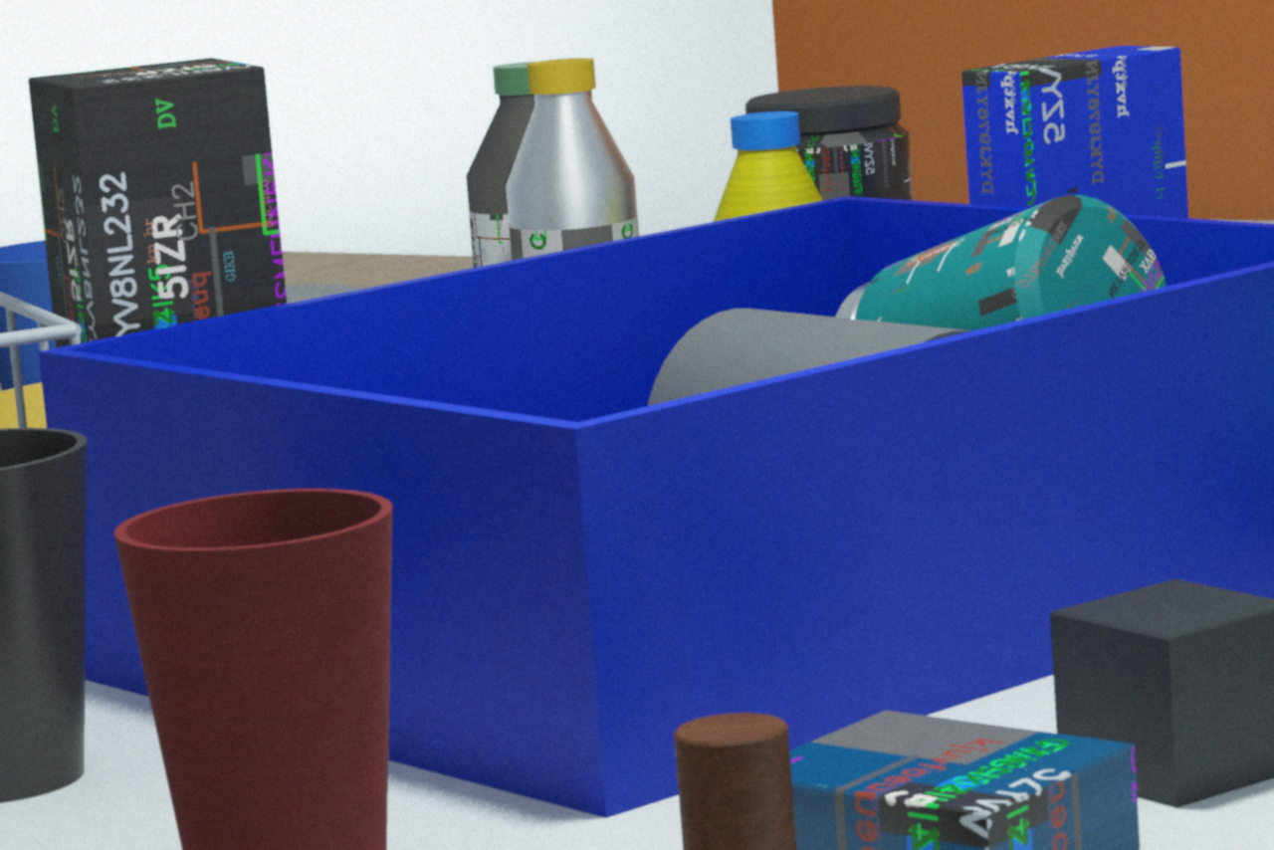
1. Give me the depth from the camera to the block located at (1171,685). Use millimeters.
Around 1080 mm.
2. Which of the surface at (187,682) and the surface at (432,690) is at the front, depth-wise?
The surface at (187,682).
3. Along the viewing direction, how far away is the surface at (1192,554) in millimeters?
Around 1287 mm.
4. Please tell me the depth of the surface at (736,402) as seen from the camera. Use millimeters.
Around 1141 mm.
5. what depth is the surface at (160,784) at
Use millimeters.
Around 1197 mm.
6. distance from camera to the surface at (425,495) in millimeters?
Around 1163 mm.
